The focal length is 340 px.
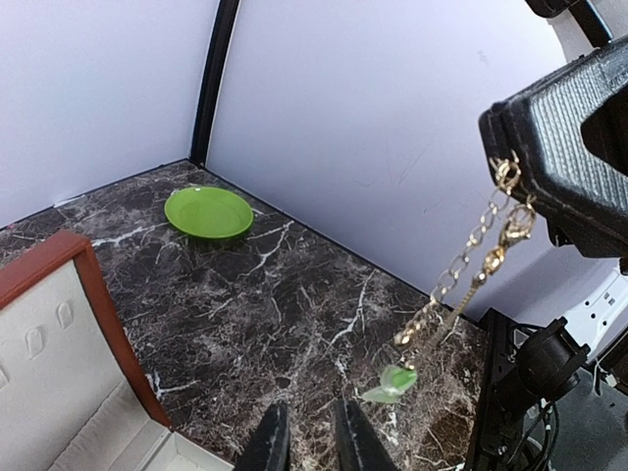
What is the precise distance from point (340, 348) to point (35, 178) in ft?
1.79

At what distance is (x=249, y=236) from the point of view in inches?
21.67

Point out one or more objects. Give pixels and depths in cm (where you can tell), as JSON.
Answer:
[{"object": "pale green pendant", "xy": [392, 382]}, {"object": "marble table", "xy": [294, 286], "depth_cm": 48.4}, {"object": "lime-green plate", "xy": [208, 212], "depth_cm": 56.2}, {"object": "gold-coloured chain", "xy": [461, 263]}]

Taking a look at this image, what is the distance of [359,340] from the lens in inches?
16.95

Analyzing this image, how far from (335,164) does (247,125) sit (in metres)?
0.22

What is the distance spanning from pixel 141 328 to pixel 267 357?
0.15 metres

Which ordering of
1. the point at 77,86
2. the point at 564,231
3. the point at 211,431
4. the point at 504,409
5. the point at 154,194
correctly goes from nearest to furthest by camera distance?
the point at 564,231 < the point at 211,431 < the point at 504,409 < the point at 77,86 < the point at 154,194

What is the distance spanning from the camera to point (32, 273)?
0.375 ft

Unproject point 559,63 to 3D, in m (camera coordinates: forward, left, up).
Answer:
(0.360, -0.385, 0.263)

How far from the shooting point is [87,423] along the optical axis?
159mm

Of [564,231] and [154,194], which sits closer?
[564,231]

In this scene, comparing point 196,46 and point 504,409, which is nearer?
point 504,409

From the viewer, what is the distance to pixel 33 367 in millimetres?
125

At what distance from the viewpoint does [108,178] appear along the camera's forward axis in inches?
22.55

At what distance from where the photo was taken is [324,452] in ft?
0.96

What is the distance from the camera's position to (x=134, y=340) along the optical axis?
33.4cm

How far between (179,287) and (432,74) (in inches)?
19.66

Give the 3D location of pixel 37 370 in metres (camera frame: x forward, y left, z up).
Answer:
(0.127, 0.140, -0.070)
